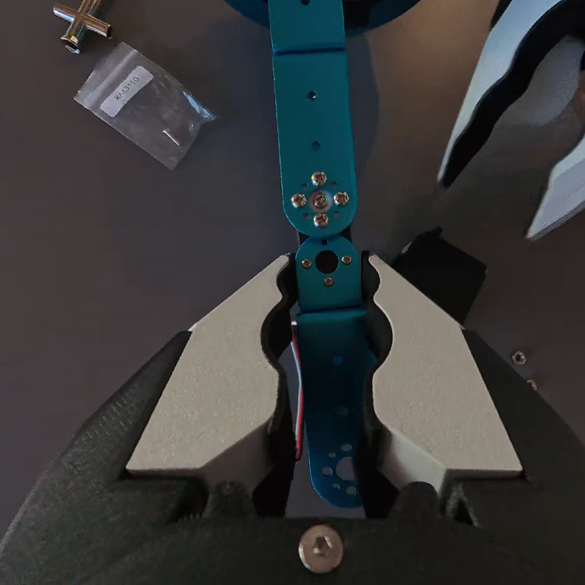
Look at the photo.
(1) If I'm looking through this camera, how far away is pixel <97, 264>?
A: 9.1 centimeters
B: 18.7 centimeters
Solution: B
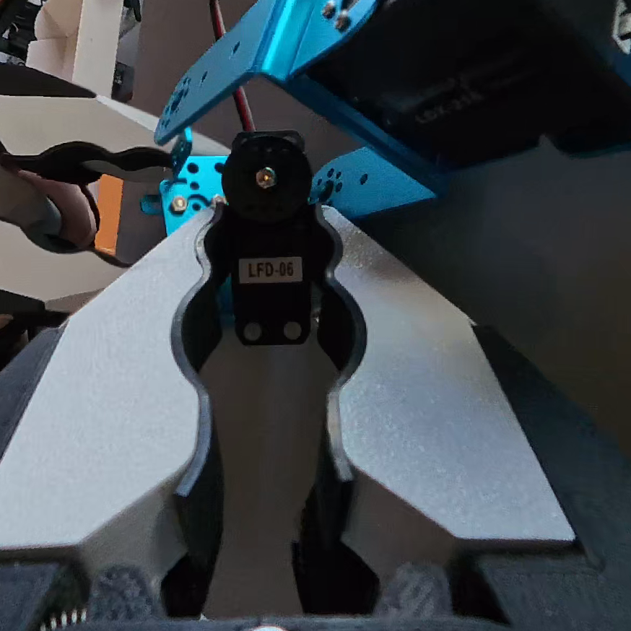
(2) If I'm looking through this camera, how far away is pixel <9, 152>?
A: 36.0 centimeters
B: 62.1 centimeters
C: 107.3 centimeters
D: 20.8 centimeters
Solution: D
